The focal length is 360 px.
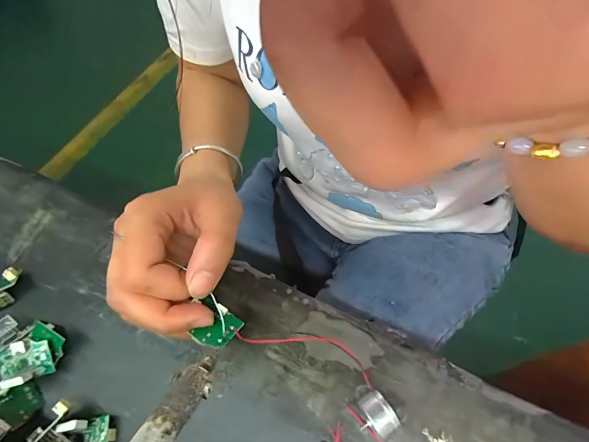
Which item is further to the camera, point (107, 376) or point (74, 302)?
point (74, 302)

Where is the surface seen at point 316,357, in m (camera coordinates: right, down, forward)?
(0.014, 0.085, 0.220)

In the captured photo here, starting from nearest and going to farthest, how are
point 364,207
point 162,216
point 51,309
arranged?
point 162,216 → point 51,309 → point 364,207

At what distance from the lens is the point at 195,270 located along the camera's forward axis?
189 mm

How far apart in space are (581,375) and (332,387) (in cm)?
62.0

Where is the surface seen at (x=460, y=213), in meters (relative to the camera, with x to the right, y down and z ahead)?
(0.176, -0.008, 0.368)

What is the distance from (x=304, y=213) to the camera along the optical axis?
47.1 centimetres

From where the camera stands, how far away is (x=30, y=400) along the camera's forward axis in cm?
21.9

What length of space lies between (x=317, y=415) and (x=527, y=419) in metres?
0.115

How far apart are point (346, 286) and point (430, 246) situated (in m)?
0.116

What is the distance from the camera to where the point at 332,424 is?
0.654 feet

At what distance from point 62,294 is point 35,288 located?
20 mm

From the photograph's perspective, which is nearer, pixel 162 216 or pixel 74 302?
pixel 162 216

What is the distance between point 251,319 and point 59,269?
147 mm

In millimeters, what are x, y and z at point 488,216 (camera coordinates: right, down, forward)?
(225, -5, 402)

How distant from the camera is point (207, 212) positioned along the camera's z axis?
0.208 m

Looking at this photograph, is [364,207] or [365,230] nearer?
[364,207]

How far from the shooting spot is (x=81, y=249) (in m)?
0.274

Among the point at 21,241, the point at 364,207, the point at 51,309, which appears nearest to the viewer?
the point at 51,309

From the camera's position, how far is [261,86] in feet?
0.886

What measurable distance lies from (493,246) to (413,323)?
0.179m

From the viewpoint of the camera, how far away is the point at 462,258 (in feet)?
1.200

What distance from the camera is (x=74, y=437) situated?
206 millimetres
